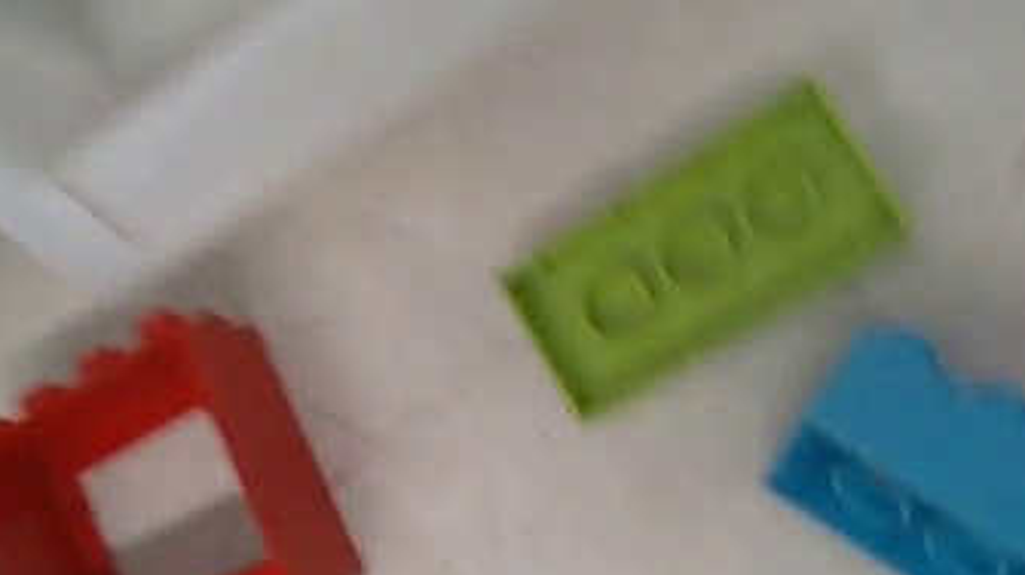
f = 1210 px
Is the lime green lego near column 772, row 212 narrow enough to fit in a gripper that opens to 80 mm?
Yes
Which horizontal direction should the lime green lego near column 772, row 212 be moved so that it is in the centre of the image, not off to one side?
Left
